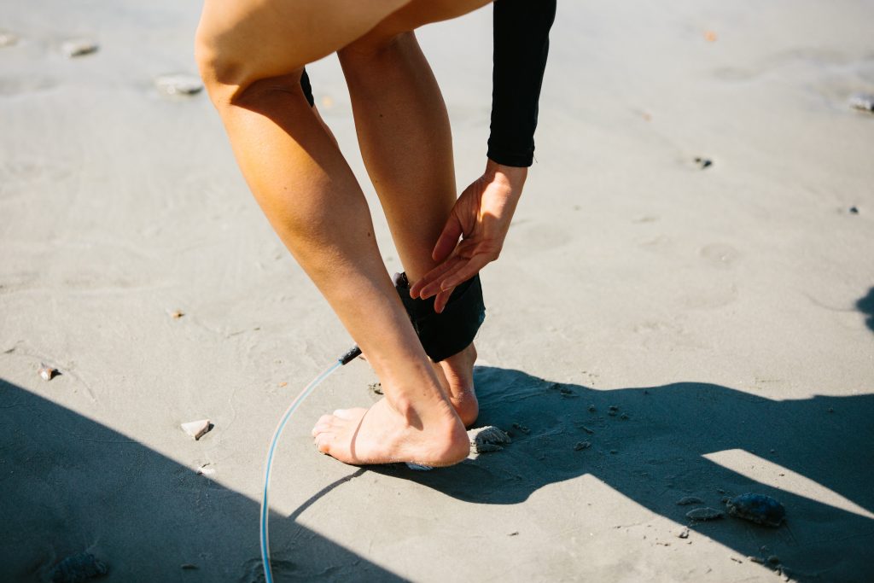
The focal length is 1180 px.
With the gripper opened to 0.2m, will the black ankle leash cuff at (446, 322) fit between the fingers? Yes or no? Yes
how far away is the black ankle leash cuff at (446, 322) from the camera in this shot
In metres, please. No need to be exact. 1.7
